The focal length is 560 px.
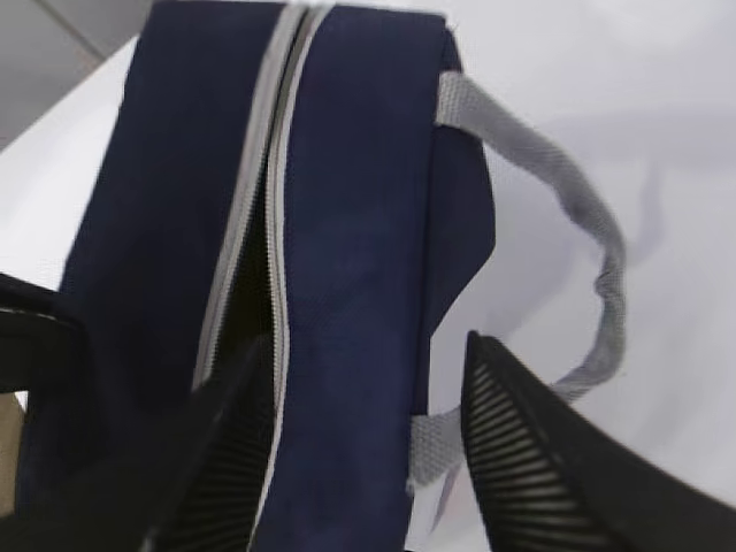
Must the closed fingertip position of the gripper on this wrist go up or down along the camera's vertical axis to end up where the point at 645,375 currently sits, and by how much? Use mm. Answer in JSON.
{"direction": "down", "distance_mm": 45}

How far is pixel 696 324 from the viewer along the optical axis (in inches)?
13.23

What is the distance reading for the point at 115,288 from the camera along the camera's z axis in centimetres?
18.3

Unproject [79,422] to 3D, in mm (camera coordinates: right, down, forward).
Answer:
(-93, 54, 182)

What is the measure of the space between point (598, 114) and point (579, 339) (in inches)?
6.35

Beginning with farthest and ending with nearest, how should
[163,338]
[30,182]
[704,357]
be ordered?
1. [30,182]
2. [704,357]
3. [163,338]

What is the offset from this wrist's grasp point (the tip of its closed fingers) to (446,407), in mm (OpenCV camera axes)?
(48, 69, 227)

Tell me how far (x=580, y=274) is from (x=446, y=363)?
0.103 metres

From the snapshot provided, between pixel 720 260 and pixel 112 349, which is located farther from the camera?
pixel 720 260

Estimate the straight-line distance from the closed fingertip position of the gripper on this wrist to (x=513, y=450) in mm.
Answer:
41

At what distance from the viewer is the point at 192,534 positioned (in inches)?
2.78

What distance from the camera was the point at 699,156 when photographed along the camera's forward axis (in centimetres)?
37.1

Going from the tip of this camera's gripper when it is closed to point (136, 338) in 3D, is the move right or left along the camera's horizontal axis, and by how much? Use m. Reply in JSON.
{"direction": "left", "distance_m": 0.073}

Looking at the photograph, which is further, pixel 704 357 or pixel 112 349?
pixel 704 357

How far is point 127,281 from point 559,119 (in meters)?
0.324

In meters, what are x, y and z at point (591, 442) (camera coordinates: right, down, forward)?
(0.031, 0.026, 0.080)

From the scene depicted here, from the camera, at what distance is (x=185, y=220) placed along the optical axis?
0.572 ft

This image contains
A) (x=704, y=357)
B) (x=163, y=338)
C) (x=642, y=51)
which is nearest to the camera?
(x=163, y=338)

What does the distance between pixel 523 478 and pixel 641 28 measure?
42.2cm

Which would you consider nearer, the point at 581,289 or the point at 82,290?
the point at 82,290

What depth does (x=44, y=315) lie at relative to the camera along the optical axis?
0.180 metres

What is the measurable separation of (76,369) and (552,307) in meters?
0.273

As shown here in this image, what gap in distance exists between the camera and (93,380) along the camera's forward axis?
18.3 centimetres

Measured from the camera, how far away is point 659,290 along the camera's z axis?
348mm

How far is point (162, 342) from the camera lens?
0.573ft

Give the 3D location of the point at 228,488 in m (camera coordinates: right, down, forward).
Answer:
(-0.022, 0.037, 0.089)

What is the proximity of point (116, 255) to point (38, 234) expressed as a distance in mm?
380
